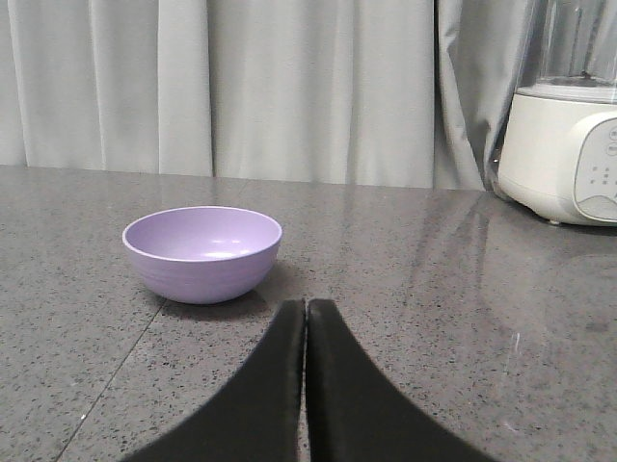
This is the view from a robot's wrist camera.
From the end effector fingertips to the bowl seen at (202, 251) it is 14.3 in.
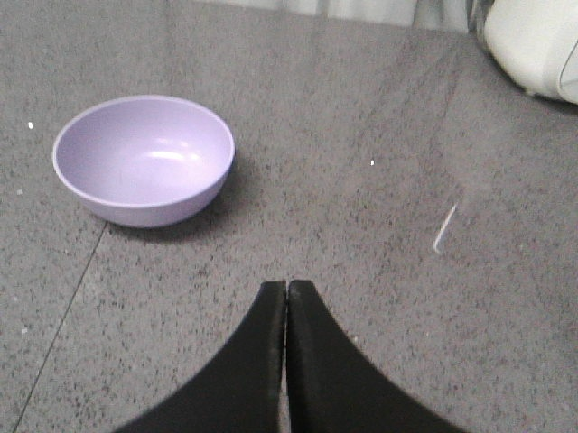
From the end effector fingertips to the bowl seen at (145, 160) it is 12.5 in.
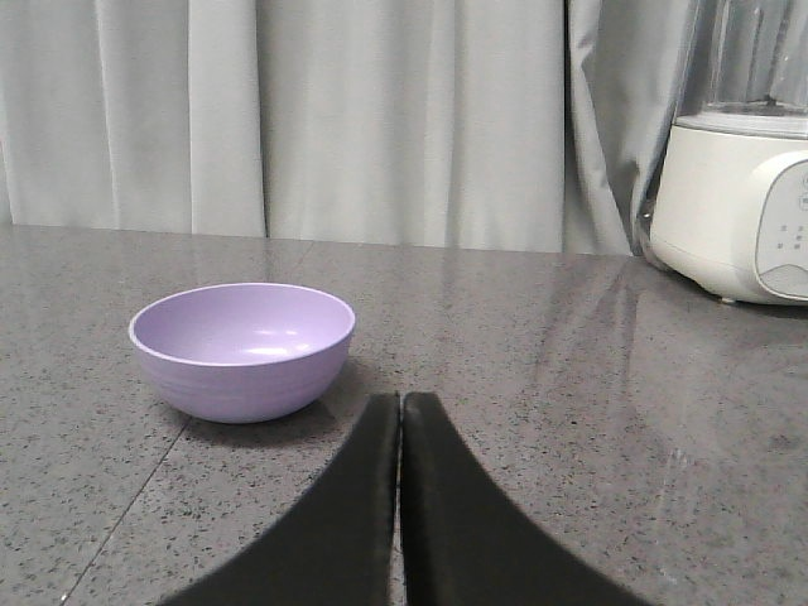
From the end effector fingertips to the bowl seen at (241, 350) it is 13.3 in.
